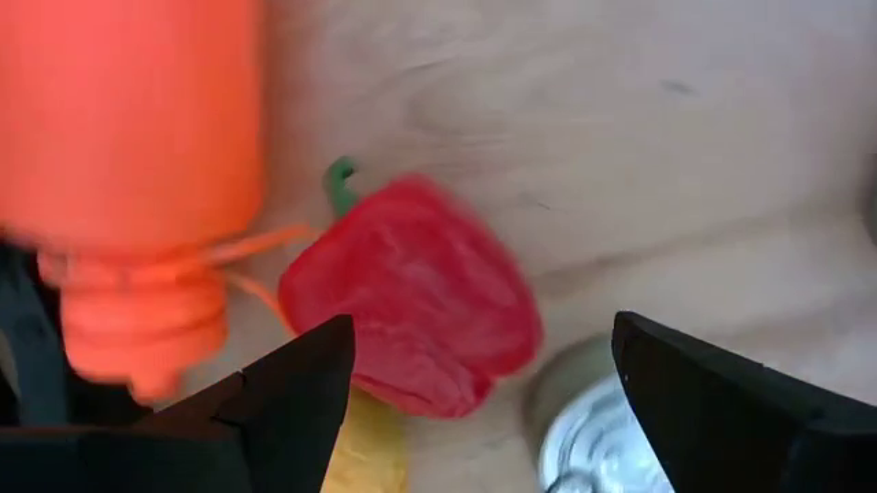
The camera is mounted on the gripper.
[request] A scan reads the image's pixels row by row starting from the top. Which does it reach first, the tin can @ (x=603, y=438) or the red bell pepper @ (x=414, y=314)?
[reply] The red bell pepper
[request] Of right or left, which half of the picture lacks the tin can @ (x=603, y=438)?
[reply] Left
[request] If every pixel's y is replaced by the image height minus y, which side of the red bell pepper @ (x=414, y=314) does the tin can @ (x=603, y=438) land on, left or right?
[reply] Right
[request] If pixel rows were numbered from the bottom of the photo upward, which of the red bell pepper @ (x=414, y=314) or the tin can @ (x=603, y=438) would sit on a higher-numbered row?
[reply] The red bell pepper
